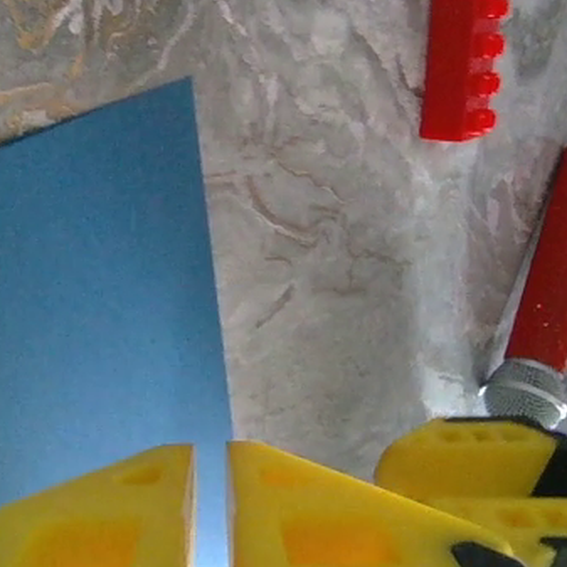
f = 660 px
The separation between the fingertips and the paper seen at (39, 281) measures 2.6in.
